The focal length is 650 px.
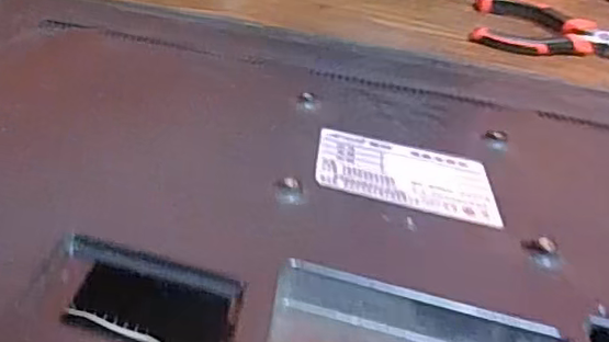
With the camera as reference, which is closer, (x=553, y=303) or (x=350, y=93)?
(x=553, y=303)

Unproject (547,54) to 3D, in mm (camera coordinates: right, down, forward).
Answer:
(197, -99, 578)

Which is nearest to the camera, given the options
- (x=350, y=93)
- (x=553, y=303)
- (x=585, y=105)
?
(x=553, y=303)

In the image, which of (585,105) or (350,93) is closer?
(350,93)

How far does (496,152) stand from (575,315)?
11.8 cm

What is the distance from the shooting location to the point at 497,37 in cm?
57.6

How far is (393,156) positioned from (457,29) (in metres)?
0.303

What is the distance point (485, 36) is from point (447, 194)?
30.9 cm

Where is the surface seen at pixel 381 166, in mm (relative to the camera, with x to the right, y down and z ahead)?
(34, -3, 317)

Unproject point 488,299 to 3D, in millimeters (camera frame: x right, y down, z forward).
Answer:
(63, 45, 254)

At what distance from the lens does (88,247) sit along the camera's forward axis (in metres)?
0.217

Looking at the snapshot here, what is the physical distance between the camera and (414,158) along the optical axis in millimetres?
331

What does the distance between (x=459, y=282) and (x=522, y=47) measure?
368 millimetres

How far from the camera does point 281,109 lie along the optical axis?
1.142 ft

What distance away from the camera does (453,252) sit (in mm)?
270

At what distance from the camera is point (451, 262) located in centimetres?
26.5

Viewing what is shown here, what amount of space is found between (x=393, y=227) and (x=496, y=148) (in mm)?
109

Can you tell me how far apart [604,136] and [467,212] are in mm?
147

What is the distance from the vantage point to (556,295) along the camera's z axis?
0.855 ft

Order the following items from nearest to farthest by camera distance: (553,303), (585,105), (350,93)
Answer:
1. (553,303)
2. (350,93)
3. (585,105)

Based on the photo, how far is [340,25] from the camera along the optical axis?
57.1cm

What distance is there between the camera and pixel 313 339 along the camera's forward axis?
22.6 cm
